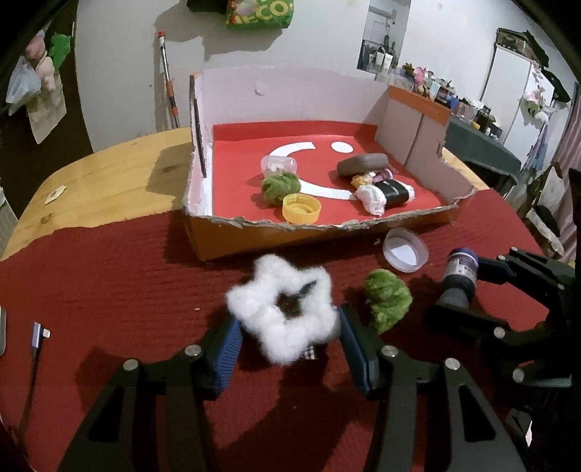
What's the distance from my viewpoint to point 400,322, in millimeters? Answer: Somewhere near 137mm.
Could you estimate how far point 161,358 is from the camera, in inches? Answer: Depth: 4.2in.
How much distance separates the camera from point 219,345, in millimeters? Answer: Looks like 79mm.
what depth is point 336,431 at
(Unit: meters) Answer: About 0.092m.
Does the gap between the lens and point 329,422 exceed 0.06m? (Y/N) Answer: Y
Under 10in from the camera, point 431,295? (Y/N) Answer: Y
